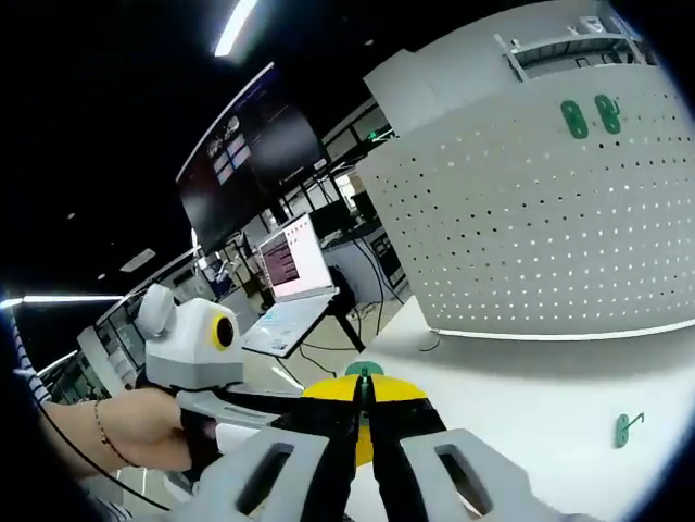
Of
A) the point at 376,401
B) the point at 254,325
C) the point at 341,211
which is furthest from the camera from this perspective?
the point at 341,211

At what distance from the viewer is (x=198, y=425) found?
86mm

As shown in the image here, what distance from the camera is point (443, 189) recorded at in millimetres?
296

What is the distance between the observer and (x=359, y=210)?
12.848 feet

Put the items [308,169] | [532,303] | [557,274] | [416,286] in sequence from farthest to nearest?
[308,169] > [416,286] > [532,303] > [557,274]

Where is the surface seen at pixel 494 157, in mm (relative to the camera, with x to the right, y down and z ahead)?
(162, -134, 222)

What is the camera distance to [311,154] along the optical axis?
46.7 centimetres

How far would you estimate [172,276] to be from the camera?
13.558 feet

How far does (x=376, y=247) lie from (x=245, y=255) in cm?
259.3

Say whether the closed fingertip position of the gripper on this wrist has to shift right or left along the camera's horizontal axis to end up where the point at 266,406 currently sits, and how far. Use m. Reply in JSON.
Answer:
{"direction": "left", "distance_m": 0.080}

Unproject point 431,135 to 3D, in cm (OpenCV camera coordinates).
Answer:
(9.4, -17.6, 26.1)

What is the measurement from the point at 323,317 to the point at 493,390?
438mm

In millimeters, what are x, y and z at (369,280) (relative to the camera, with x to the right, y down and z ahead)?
(94, 144, 2577)

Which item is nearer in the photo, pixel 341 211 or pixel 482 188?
pixel 482 188

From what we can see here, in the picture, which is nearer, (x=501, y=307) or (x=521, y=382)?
(x=521, y=382)

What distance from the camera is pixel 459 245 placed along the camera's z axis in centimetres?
32.5

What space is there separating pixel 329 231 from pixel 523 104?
2896 millimetres

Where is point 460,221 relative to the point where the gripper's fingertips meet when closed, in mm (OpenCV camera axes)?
(131, -121, 176)

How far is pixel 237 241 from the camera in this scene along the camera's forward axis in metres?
3.69

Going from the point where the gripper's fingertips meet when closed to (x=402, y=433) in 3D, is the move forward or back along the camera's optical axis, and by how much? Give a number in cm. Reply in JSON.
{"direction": "back", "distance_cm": 7.1}

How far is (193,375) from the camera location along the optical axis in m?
0.10

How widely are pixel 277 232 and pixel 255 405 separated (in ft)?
2.18

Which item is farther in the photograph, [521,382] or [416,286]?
[416,286]

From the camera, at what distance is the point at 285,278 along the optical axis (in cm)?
77.1

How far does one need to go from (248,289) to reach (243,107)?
4333 millimetres

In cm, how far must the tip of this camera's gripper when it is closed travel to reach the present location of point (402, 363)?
34.0

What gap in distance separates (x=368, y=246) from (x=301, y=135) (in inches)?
79.74
